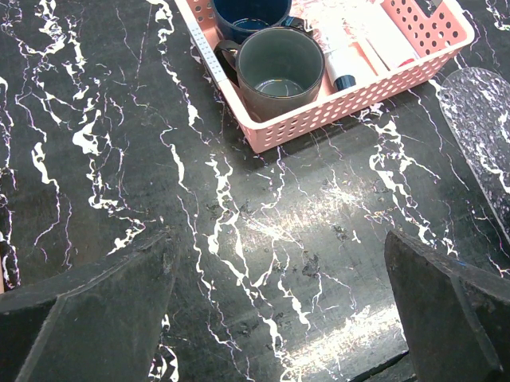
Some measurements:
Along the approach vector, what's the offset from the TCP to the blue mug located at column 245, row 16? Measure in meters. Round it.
0.37 m
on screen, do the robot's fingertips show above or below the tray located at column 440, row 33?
below
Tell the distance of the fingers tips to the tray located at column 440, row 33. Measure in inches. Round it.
16 in
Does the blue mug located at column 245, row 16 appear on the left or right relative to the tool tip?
left
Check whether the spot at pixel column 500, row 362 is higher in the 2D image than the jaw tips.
no
